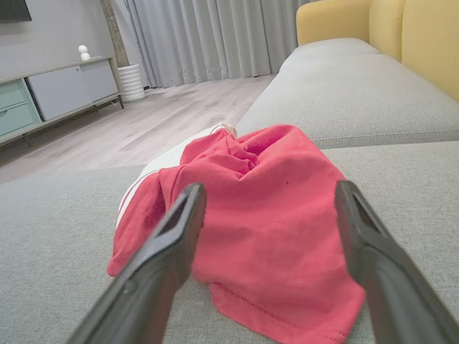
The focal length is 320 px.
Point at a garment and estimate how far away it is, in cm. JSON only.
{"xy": [259, 218], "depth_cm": 22.4}
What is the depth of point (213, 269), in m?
0.21
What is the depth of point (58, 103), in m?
2.35
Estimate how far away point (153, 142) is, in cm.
195.0
